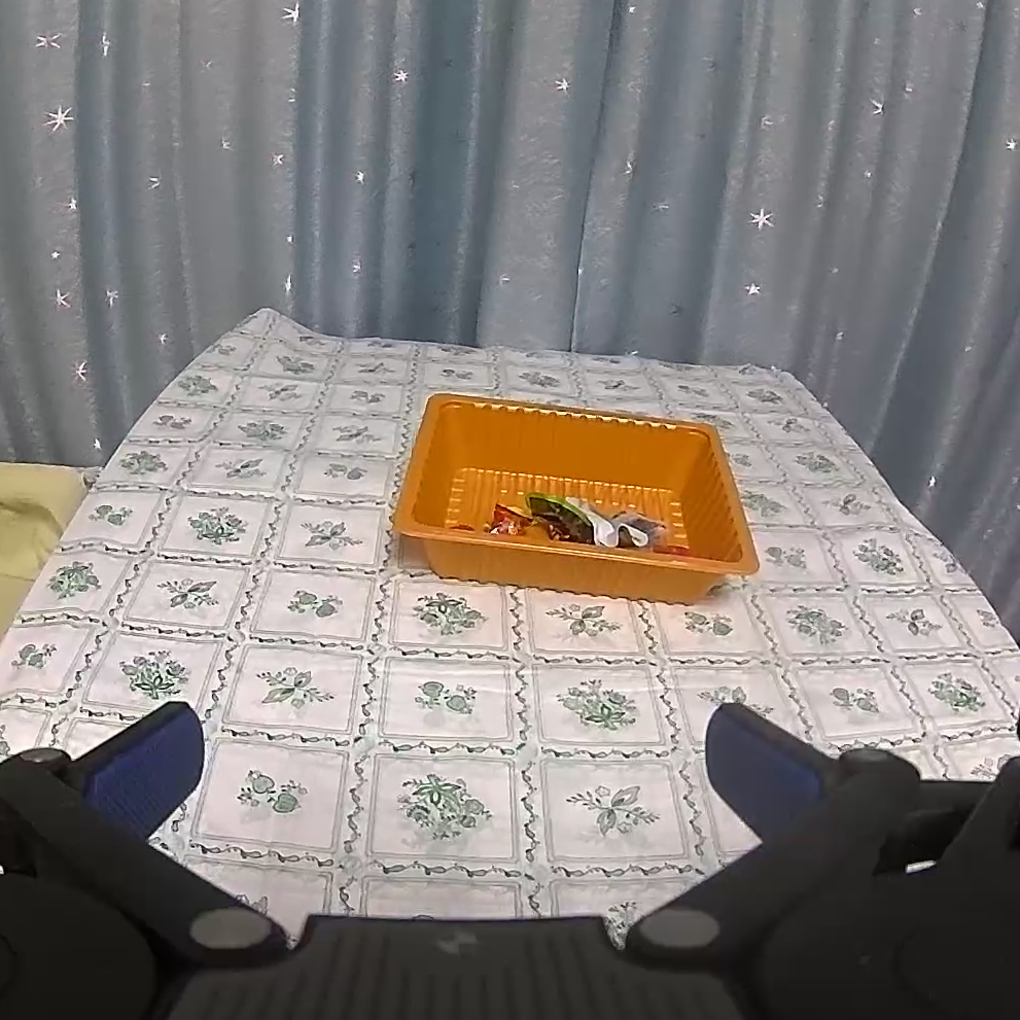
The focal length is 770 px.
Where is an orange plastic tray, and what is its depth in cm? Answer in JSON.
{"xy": [478, 454], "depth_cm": 72.7}
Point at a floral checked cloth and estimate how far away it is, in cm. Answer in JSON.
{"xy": [421, 746], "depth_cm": 46.7}
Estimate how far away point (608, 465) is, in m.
0.719
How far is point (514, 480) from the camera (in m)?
0.722
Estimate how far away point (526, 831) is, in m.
0.418
